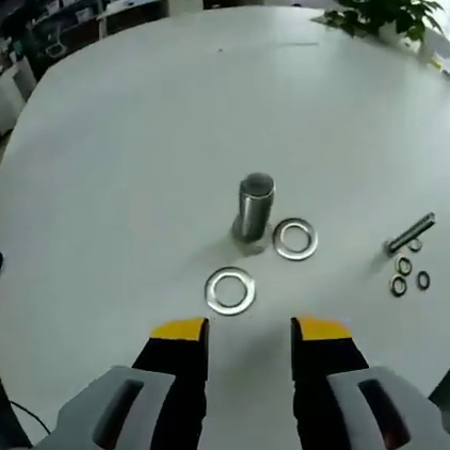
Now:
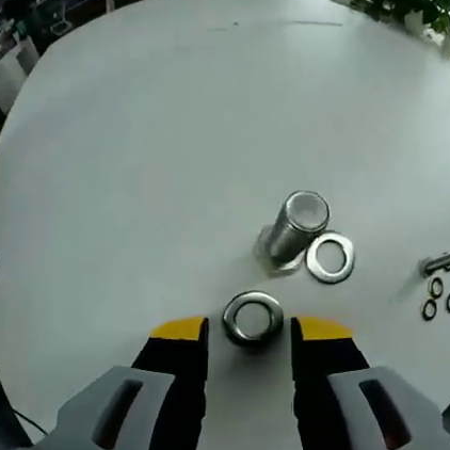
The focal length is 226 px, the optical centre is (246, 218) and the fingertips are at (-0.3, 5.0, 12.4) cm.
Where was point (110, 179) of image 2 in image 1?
[110, 186]
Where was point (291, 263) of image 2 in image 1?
[259, 242]
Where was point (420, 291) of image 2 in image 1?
[387, 269]
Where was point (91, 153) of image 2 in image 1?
[92, 165]
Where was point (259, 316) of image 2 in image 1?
[235, 288]
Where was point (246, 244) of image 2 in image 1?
[223, 230]
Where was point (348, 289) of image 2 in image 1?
[314, 266]
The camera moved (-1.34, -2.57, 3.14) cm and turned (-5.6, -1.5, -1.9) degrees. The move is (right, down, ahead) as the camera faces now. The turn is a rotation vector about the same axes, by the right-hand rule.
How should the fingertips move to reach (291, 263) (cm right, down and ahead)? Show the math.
Same point in image 1: (259, 242)
Lens distortion: small
Without the rotation = (259, 242) rotated by (5.6, 1.5, 1.9) degrees = (264, 220)
Shift in y = 220 - 263 = -43 px
Pixels from centre = 220 - 218 = 2 px
Depth = (focal length × move down - pixels from centre × move ahead) / shift = (226 × (-2.57) - 2 × 3.14) / (-43) = (-580.82 - 6.28) / (-43) = -587.1 / (-43) = 13.7 cm
Right of the camera ≈ 2.8 cm
Down from the camera ≈ 2.9 cm
From the fingertips = (right, down, depth) - fingertips = (2.8, 2.9, 13.7) - (-0.3, 5.0, 12.4) = (3.1, -2.1, 1.3) cm
Is that point where the fingertips would close? no
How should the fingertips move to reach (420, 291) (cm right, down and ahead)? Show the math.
Same point in image 1: (387, 269)
Lens distortion: too large to triangulate
Estimated depth ≈ 13.4 cm
Right of the camera ≈ 14.0 cm
Down from the camera ≈ 5.9 cm
From the fingertips = (right, down, depth) - fingertips = (14.0, 5.9, 13.4) - (-0.3, 5.0, 12.4) = (14.3, 0.9, 1.0) cm
Is that point where the fingertips would close? no
